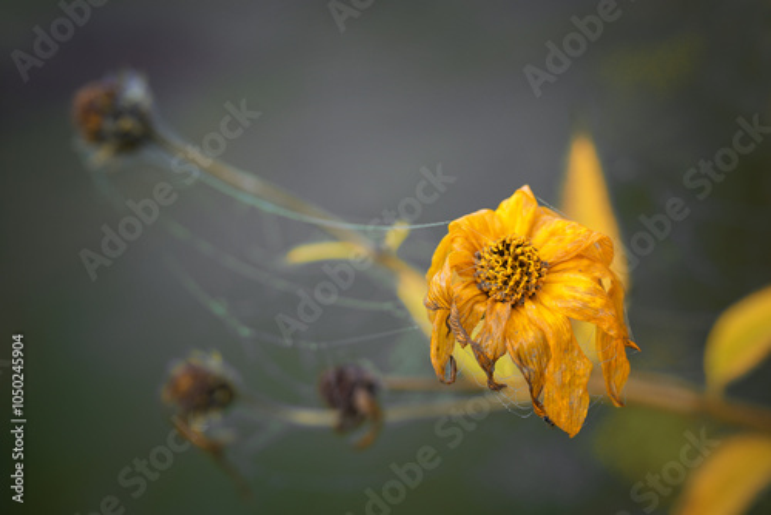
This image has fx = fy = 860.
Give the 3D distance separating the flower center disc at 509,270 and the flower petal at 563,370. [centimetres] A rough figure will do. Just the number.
2
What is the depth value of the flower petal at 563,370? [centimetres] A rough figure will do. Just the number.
14
